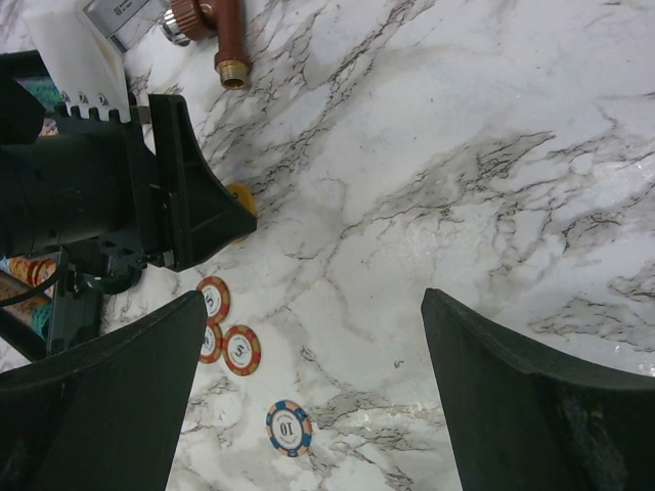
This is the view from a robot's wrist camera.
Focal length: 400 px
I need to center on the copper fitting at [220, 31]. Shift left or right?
Should be left.
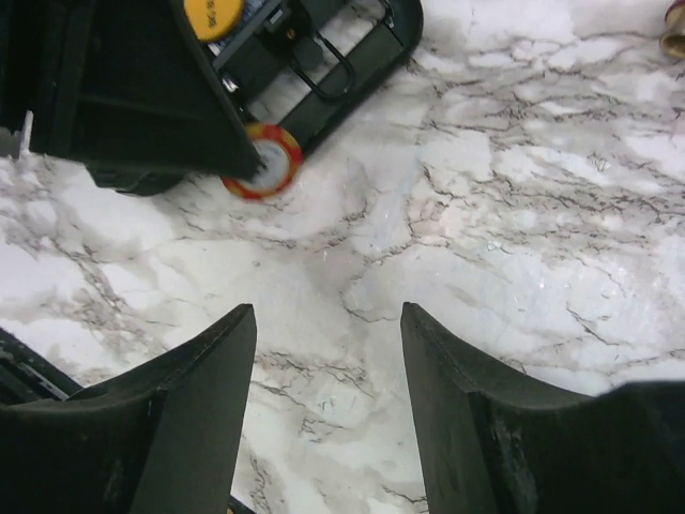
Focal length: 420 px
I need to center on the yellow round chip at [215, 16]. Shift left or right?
Should be left.
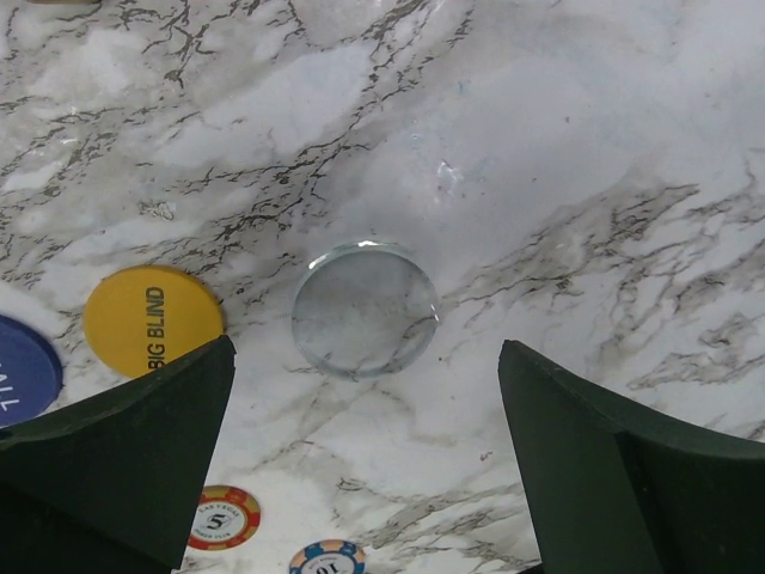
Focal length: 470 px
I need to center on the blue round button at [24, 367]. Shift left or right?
Should be left.
